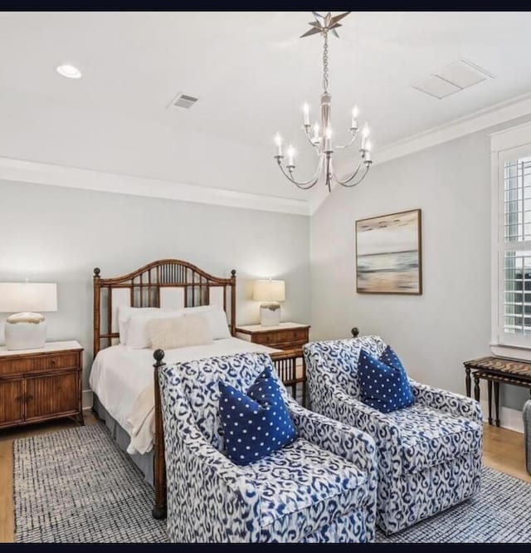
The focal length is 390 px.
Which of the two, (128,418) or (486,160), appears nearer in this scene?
(128,418)

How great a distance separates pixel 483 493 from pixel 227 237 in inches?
143

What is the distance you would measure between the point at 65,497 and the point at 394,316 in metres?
3.52

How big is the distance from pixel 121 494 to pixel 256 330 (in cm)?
254

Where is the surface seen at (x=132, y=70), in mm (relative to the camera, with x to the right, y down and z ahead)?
(-992, -1529, 2916)

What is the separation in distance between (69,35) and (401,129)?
3.09m

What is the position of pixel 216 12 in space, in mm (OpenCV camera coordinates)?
(-282, -1531, 2275)

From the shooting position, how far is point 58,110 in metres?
3.52

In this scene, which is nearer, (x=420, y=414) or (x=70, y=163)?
(x=420, y=414)

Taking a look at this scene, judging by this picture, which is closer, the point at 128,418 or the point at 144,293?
the point at 128,418

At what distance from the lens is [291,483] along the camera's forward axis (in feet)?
5.39

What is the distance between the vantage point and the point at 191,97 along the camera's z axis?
11.0ft

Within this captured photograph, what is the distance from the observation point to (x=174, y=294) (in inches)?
173

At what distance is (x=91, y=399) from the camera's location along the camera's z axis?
3994 mm

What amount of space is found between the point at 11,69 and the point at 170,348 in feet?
8.27

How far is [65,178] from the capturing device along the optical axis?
3.90 metres

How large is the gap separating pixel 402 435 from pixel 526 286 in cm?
213

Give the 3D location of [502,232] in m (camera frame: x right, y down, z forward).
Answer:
(2.14, -0.39, 3.53)

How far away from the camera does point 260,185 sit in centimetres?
510

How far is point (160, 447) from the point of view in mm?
2195

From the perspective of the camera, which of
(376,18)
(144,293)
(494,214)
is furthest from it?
(144,293)

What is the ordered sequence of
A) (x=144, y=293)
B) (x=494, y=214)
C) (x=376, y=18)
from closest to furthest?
(x=376, y=18), (x=494, y=214), (x=144, y=293)

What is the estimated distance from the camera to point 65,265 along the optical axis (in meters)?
3.89
